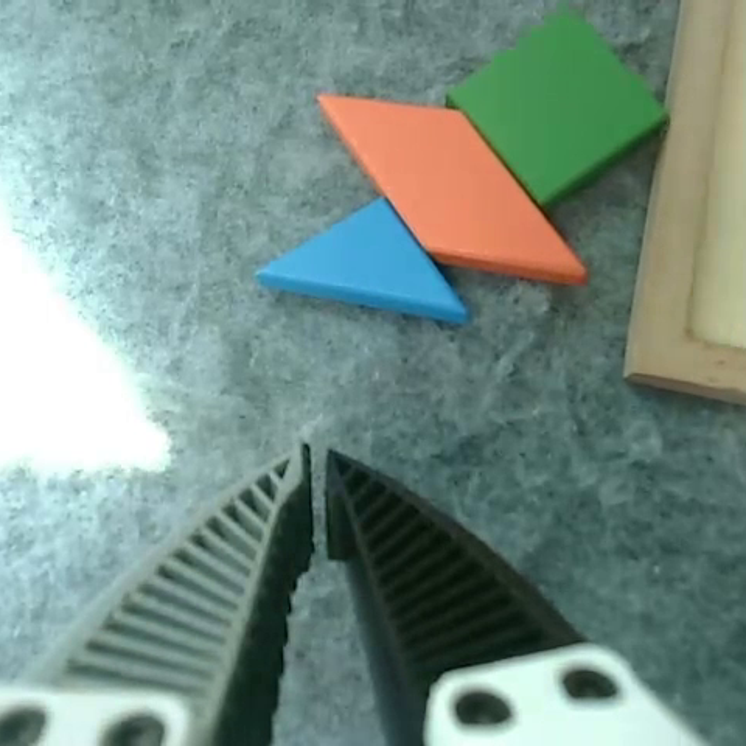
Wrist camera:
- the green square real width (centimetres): 3
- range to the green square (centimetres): 14
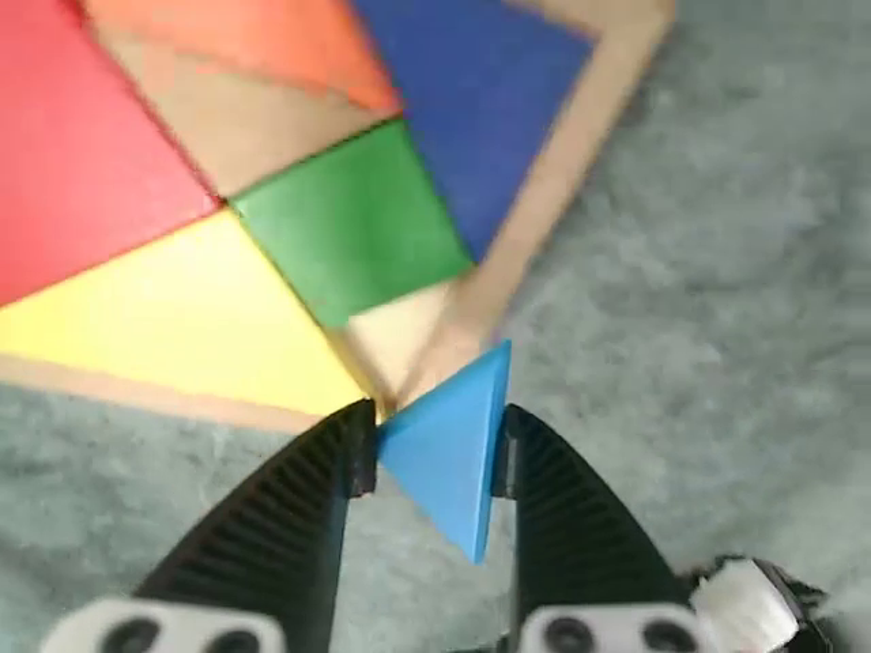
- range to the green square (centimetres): 13
